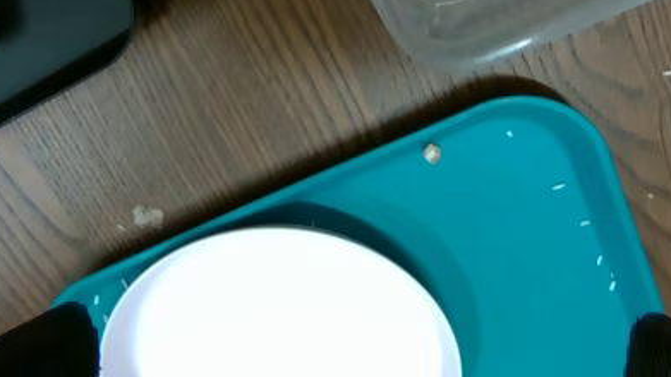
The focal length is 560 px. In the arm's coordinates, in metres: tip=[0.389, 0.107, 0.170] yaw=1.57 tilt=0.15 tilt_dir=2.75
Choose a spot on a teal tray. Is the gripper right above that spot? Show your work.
Teal tray: pixel (534, 223)
Where the gripper would land: (343, 93)
Gap right in the picture ≈ 0.097 m
Gap up in the picture ≈ -0.067 m
Picture right, in the arm's axes = (cos(yaw), sin(yaw)) = (cos(1.57), sin(1.57)) = (0.001, 1.000)
Picture up, in the arm's axes = (-sin(yaw), cos(yaw)) = (-1.000, 0.001)
Move = gap right · picture right + gap up · picture up = 0.097 · (0.001, 1.000) + (-0.067) · (-1.000, 0.001) = (0.067, 0.097) m
Goal = tip + move = (0.389, 0.107) + (0.067, 0.097) = (0.456, 0.204) m
Distance to move = √(0.067² + 0.097²) = 0.118 m
Lined up (within 0.02 m)? 0.118 ≥ 0.02, so no
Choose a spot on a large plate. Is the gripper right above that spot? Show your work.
Large plate: pixel (277, 333)
Where the gripper would land: (343, 93)
Gap right in the picture ≈ -0.036 m
Gap up in the picture ≈ -0.129 m
Picture right, in the arm's axes = (cos(yaw), sin(yaw)) = (cos(1.57), sin(1.57)) = (0.001, 1.000)
Picture up, in the arm's axes = (-sin(yaw), cos(yaw)) = (-1.000, 0.001)
Move = gap right · picture right + gap up · picture up = -0.036 · (0.001, 1.000) + (-0.129) · (-1.000, 0.001) = (0.129, -0.036) m
Goal = tip + move = (0.389, 0.107) + (0.129, -0.036) = (0.518, 0.071) m
Distance to move = √(0.129² + (-0.036)²) = 0.134 m
Lined up (within 0.02 m)? 0.134 ≥ 0.02, so no
